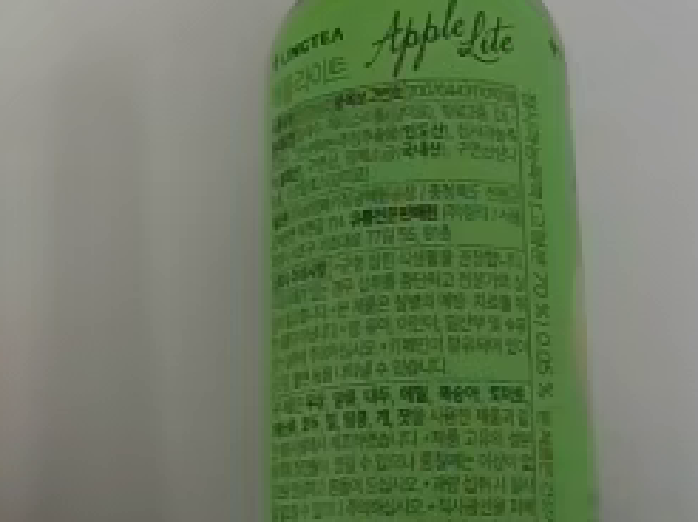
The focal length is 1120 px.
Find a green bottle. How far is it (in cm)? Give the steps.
Pixel: (421, 381)
Edges: (266, 346), (586, 340)
Apparent size = √((586 - 266)² + (346 - 340)²) = 320 px
Real size ≈ 5.9 cm
Distance = focal length × real size / apparent size = 1120 × 5.9 / 320 = 20.6 cm
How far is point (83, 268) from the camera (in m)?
0.267
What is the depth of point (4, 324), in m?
0.265
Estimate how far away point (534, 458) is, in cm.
18.9
